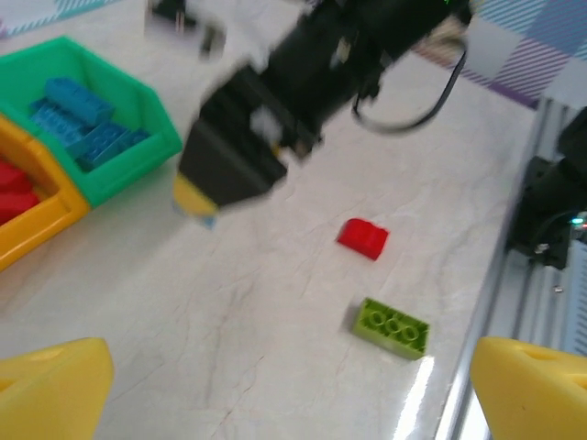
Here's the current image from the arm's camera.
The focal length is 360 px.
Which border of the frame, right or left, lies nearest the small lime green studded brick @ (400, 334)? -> right
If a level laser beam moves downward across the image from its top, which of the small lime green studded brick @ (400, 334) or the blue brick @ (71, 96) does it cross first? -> the blue brick
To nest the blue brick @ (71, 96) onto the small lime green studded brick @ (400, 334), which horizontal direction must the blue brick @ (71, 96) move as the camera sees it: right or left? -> right
